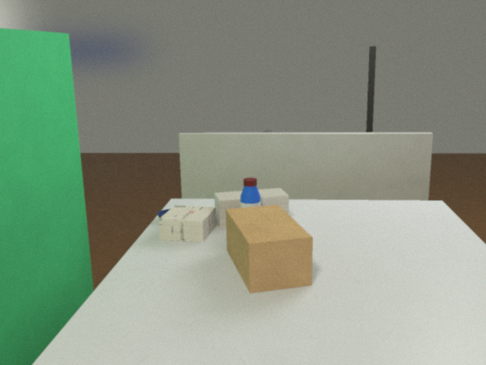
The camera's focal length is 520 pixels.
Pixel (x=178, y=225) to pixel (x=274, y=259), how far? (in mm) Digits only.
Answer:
315
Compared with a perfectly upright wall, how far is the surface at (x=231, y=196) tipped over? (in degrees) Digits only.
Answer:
89
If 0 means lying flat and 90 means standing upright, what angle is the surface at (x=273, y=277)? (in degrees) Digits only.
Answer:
90
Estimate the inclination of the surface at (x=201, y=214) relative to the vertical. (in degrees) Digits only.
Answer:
90
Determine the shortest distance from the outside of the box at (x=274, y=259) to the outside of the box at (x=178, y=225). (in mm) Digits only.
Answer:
72
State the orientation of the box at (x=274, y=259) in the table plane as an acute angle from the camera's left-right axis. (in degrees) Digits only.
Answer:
77
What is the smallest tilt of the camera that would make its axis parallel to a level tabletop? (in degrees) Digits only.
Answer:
14
